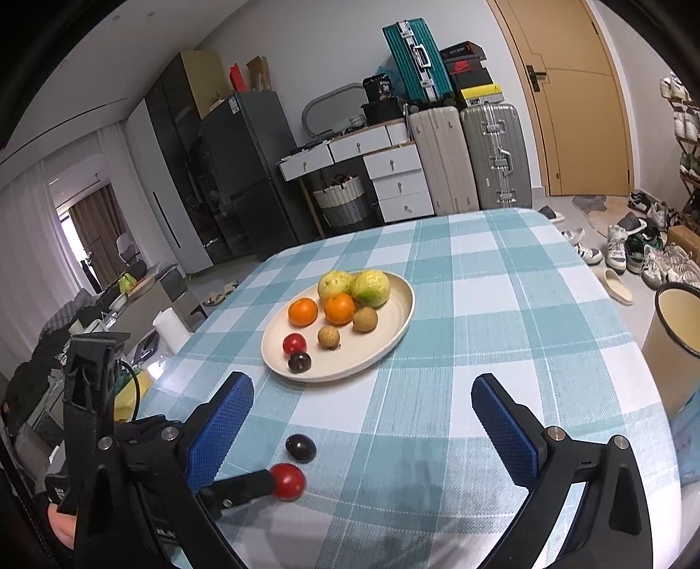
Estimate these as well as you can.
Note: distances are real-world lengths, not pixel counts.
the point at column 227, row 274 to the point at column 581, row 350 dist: 2.70 metres
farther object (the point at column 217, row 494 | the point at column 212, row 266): The point at column 212, row 266
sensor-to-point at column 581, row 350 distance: 0.19 metres
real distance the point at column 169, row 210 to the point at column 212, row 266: 0.89 metres
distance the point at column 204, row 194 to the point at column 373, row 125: 1.79 metres
